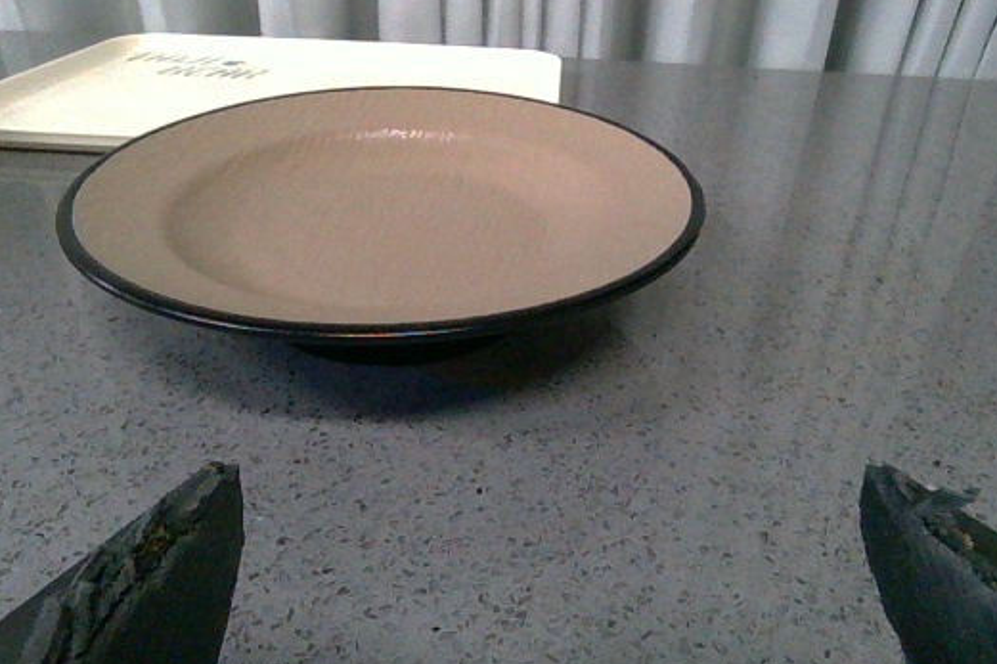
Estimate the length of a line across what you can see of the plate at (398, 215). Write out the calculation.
Actual size: about 20.4 cm
Opposite edges: (58, 217), (703, 217)
Apparent size = 703 - 58 = 645 px
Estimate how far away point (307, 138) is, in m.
0.338
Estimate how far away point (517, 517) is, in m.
0.197
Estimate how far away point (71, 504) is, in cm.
20.0
